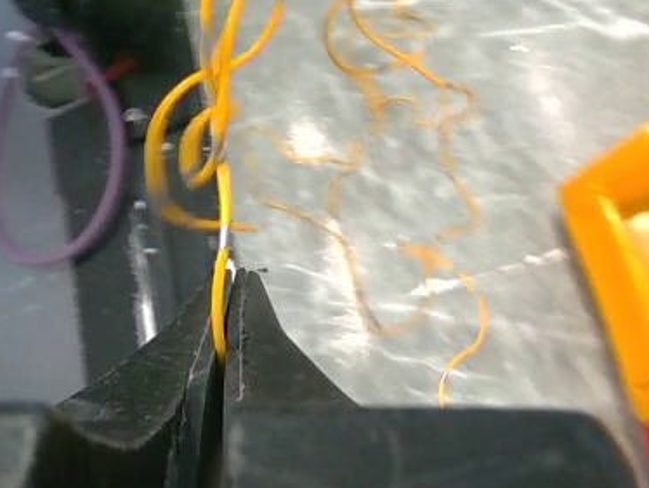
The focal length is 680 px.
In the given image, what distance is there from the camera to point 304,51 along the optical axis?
1.496ft

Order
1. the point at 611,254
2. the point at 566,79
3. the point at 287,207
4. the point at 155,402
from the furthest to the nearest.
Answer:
the point at 287,207, the point at 566,79, the point at 611,254, the point at 155,402

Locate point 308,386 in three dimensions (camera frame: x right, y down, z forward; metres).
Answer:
(-0.002, 0.017, 0.085)

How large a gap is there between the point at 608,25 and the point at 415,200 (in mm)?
149

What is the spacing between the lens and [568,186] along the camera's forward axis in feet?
1.16

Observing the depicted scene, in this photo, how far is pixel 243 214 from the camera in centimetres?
44.3

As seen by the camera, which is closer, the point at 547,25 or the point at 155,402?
the point at 155,402

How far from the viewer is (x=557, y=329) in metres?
0.38

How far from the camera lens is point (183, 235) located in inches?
17.74

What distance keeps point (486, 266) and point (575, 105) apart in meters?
0.10

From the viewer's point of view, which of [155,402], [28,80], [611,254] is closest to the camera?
[155,402]

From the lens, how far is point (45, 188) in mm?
489

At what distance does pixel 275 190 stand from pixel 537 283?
167 mm

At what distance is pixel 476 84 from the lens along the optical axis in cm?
41.6

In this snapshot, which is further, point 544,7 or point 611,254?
point 544,7

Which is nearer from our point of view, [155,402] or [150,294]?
[155,402]

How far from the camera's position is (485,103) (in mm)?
412

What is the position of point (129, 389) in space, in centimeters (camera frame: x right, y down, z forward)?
(-2.4, 1.8, 8.2)

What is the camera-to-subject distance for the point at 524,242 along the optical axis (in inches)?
15.33

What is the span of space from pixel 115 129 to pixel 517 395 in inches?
12.16

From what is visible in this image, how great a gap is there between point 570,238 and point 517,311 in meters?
0.05

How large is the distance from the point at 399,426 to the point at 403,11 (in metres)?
0.44

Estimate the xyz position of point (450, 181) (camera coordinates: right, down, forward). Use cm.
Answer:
(7.3, -3.7, 40.9)
